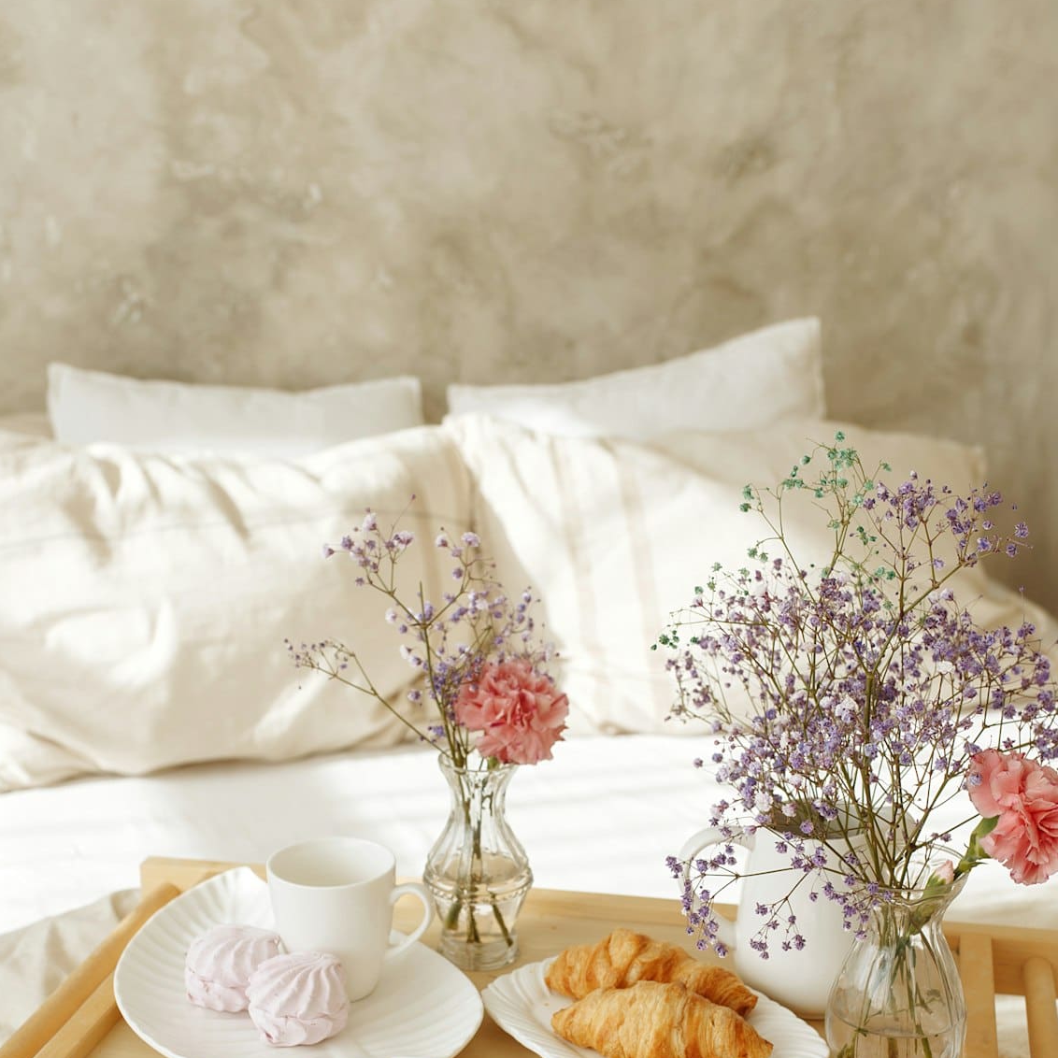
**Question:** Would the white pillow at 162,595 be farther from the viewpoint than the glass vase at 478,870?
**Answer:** yes

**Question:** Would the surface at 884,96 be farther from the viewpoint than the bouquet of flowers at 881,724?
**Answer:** yes

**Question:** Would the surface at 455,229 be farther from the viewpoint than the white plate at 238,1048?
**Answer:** yes

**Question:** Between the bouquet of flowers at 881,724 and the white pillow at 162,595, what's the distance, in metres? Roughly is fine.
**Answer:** 0.82 m

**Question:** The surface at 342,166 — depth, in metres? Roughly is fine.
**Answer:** 2.21 m

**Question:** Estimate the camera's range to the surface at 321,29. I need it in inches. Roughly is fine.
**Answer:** 85 in

